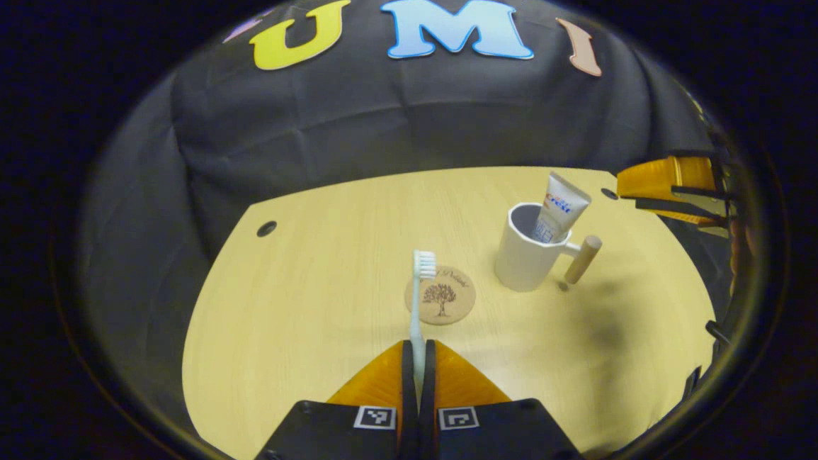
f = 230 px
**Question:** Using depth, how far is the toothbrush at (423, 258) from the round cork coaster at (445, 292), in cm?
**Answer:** around 16 centimeters

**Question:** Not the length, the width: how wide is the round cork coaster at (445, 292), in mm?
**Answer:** around 76 millimeters

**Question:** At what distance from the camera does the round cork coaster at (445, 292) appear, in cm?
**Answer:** around 30 centimeters

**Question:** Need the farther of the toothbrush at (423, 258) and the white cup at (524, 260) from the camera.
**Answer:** the white cup

